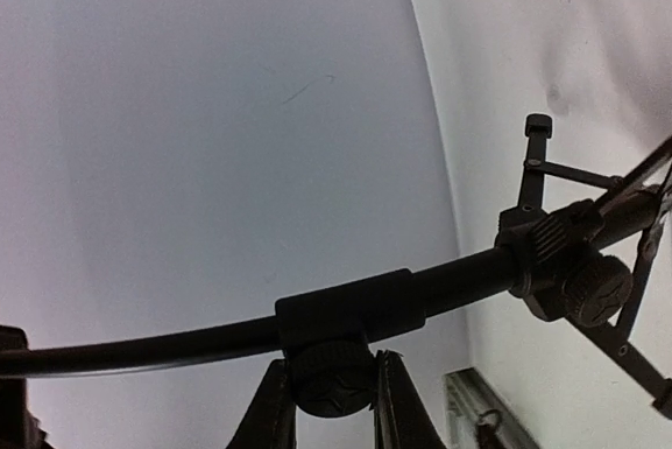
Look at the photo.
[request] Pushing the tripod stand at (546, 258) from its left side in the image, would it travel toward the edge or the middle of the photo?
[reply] The edge.
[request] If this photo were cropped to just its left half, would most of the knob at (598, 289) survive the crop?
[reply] No.
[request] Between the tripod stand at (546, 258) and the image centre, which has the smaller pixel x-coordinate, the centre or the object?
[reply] The centre.
